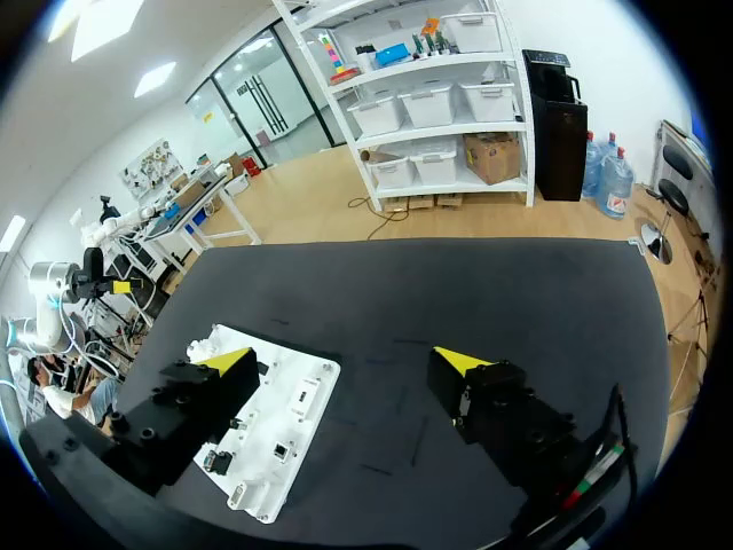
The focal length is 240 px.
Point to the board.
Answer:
[292,425]

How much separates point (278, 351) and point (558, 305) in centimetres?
39.1

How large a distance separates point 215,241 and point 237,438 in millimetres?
2804

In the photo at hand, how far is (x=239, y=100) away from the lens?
2.576 meters

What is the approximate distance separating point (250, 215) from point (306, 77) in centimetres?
190.4

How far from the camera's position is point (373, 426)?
22.3 cm

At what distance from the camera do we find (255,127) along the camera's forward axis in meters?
2.954

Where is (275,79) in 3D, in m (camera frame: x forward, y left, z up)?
(2.339, 1.022, 2.474)

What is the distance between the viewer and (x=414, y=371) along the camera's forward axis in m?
0.251

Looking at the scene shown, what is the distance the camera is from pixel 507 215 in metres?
1.226

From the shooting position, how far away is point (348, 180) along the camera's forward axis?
2.234 metres

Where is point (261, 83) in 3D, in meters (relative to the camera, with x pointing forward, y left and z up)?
(2.378, 1.234, 2.494)

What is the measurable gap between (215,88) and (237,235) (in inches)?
94.93

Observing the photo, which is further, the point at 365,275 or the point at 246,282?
the point at 246,282

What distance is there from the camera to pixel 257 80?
2349 millimetres

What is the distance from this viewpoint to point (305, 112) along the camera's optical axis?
2.714m

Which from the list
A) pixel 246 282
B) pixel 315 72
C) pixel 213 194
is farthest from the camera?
pixel 213 194

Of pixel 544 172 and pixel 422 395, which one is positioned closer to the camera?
pixel 422 395
